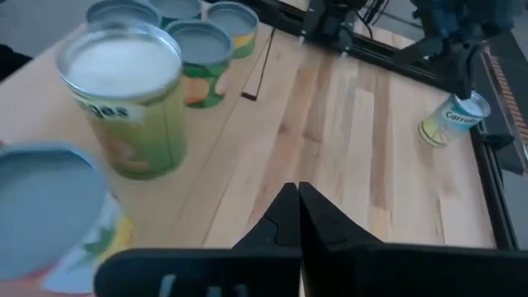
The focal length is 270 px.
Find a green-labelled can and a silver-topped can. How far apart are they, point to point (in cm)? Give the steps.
Green-labelled can: at (120, 61), depth ≈ 16.0 cm
Silver-topped can: at (459, 114), depth ≈ 47.3 cm
Gap across the image ≈ 43.1 cm
Depth gap = 47.3 - 16.0 = 31.3 cm
Distance = sqrt(gap across the image^2 + depth gap^2) = sqrt(43.1^2 + 31.3^2) = 53.3 cm
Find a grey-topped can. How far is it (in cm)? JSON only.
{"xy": [229, 15], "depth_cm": 32.2}
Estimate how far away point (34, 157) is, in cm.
13.5
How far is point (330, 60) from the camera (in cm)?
61.4
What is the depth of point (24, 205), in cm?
12.3
